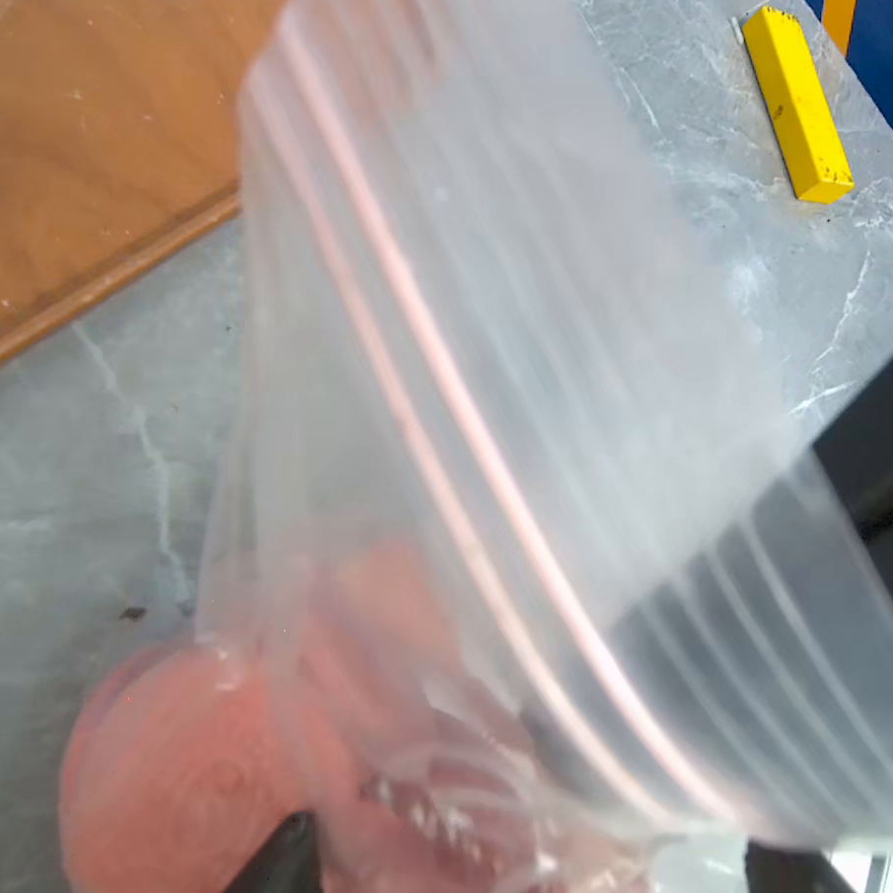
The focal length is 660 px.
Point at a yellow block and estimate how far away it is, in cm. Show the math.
Location: (773, 37)
Edges: (764, 7), (829, 202)
Size in the image = √((829 − 764)² + (202 − 7)²) = 206 px
Actual size ≈ 9.5 cm
Depth = focal length × actual size ÷ size in the image = 660 × 9.5 ÷ 206 = 30.4 cm
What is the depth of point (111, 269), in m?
0.15
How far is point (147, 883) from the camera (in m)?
0.10
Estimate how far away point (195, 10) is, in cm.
17.9
